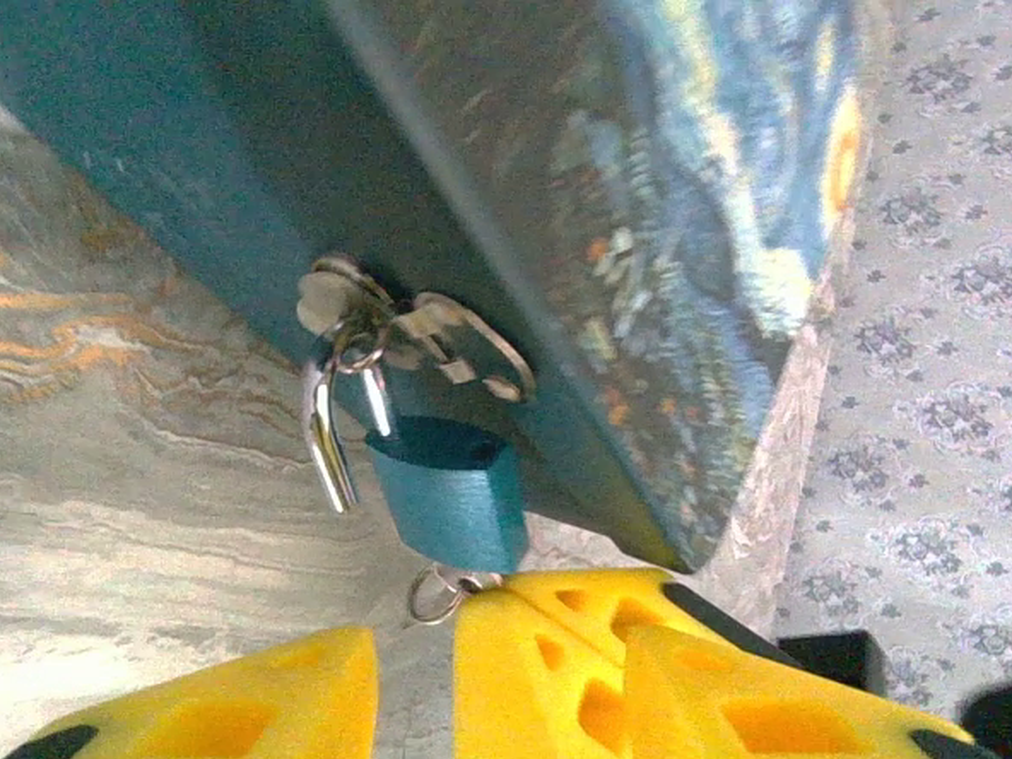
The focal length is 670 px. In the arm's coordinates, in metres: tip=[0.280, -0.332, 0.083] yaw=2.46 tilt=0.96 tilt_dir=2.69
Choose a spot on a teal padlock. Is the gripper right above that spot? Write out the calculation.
Teal padlock: pixel (448, 493)
Going straight down, the gripper lands at: (219, 539)
Offset right in the picture ≈ 0.007 m
Offset up in the picture ≈ 0.020 m
Picture right, in the arm's axes = (cos(yaw), sin(yaw)) = (cos(2.46), sin(2.46)) = (-0.777, 0.630)
Picture up, in the arm's axes = (-sin(yaw), cos(yaw)) = (-0.630, -0.777)
Move = offset right × picture right + offset up × picture up = 0.007 × (-0.777, 0.630) + 0.020 × (-0.630, -0.777) = (-0.018, -0.011) m
Goal = tip + move = (0.280, -0.332) + (-0.018, -0.011) = (0.262, -0.343) m
Distance to move = √((-0.018)² + (-0.011)²) = 0.021 m
Lined up (within 0.02 m)? 0.021 ≥ 0.02, so no
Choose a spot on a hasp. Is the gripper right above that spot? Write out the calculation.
Hasp: pixel (423, 334)
Going straight down, the gripper lands at: (219, 539)
Offset right in the picture ≈ -0.003 m
Offset up in the picture ≈ 0.045 m
Picture right, in the arm's axes = (cos(yaw), sin(yaw)) = (cos(2.46), sin(2.46)) = (-0.777, 0.630)
Picture up, in the arm's axes = (-sin(yaw), cos(yaw)) = (-0.630, -0.777)
Move = offset right × picture right + offset up × picture up = -0.003 × (-0.777, 0.630) + 0.045 × (-0.630, -0.777) = (-0.026, -0.037) m
Goal = tip + move = (0.280, -0.332) + (-0.026, -0.037) = (0.254, -0.369) m
Distance to move = √((-0.026)² + (-0.037)²) = 0.045 m
Lined up (within 0.02 m)? 0.045 ≥ 0.02, so no
